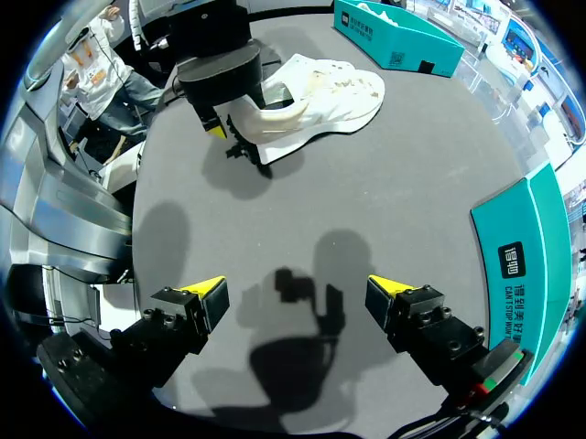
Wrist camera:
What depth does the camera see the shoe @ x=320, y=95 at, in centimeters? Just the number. 23.9
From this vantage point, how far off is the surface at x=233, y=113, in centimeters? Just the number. 22.3
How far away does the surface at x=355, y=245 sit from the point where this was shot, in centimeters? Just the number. 24.6
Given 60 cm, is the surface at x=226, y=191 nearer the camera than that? Yes
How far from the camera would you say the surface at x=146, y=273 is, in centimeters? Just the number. 24.7
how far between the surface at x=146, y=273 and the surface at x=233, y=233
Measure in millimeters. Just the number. 189
